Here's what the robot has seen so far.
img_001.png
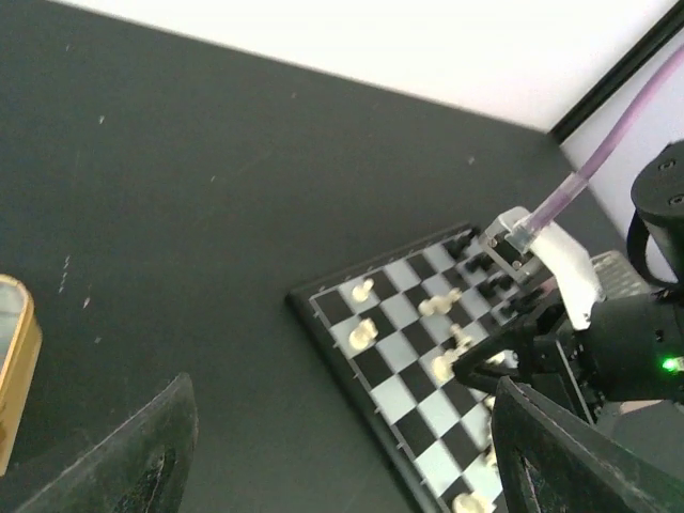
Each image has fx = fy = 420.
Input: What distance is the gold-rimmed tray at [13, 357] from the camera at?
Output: 230 mm
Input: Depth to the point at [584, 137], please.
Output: 878 mm
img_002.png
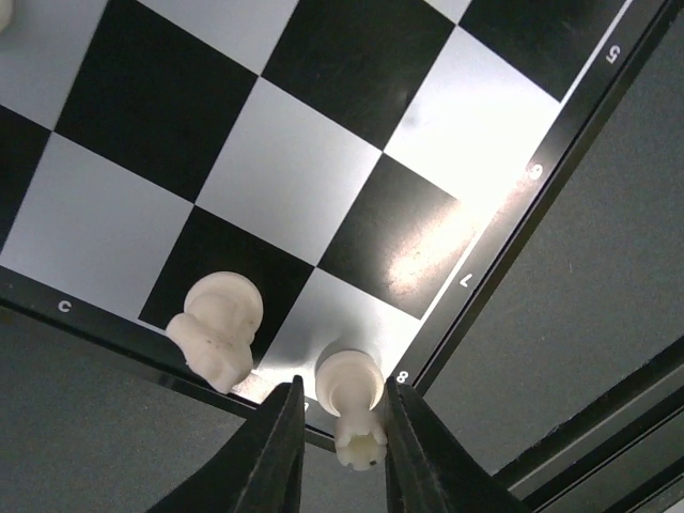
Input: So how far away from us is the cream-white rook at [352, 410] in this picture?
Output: 93 mm
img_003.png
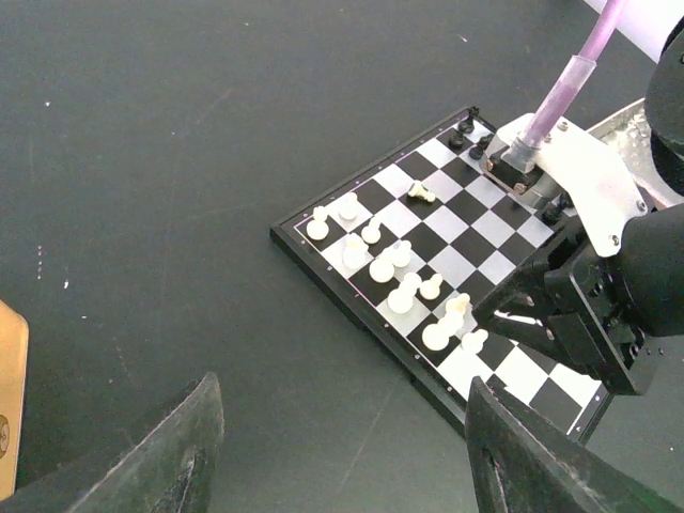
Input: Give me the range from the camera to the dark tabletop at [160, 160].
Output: 383 mm
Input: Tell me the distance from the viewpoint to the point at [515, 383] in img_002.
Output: 139 mm
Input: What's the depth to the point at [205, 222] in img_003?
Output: 356 mm
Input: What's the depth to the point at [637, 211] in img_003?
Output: 201 mm
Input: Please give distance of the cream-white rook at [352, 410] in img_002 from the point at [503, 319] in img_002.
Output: 64 mm
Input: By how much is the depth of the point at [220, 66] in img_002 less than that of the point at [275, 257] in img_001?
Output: 317 mm
